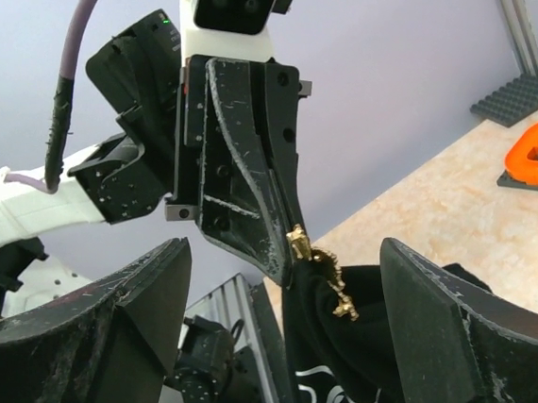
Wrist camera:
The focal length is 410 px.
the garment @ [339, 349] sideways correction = 0.9 in to the right
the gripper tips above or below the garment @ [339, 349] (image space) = above
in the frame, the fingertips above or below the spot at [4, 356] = above
